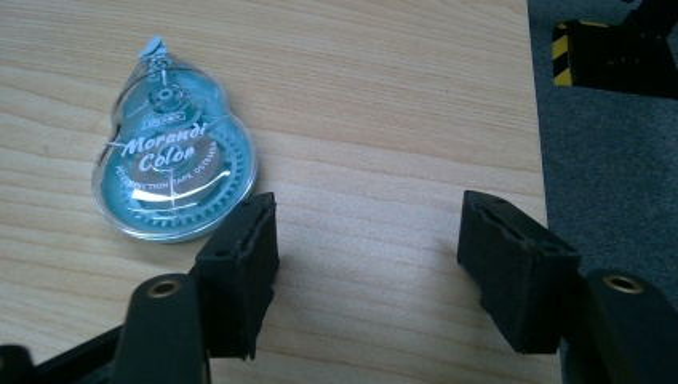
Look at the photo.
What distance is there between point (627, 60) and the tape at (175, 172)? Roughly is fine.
In the real scene, point (627, 60) and the tape at (175, 172) are separated by 58 inches, point to point.
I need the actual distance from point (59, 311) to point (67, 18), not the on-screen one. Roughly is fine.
The 3D distance between point (59, 311) and point (67, 18) comes to 6 inches.
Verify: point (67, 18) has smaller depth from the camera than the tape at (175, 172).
nope
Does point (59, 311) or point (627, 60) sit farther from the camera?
Comparing how far point (59, 311) and point (627, 60) are from the camera, the farther is point (627, 60).
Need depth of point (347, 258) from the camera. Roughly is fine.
The z-distance from the camera to point (347, 258) is 4 inches.
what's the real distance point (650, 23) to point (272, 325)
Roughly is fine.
The straight-line distance between point (650, 23) and point (272, 325) is 61 inches.
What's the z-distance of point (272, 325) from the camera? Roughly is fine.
The depth at point (272, 325) is 4 inches.
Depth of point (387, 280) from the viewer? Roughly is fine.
The depth of point (387, 280) is 4 inches.
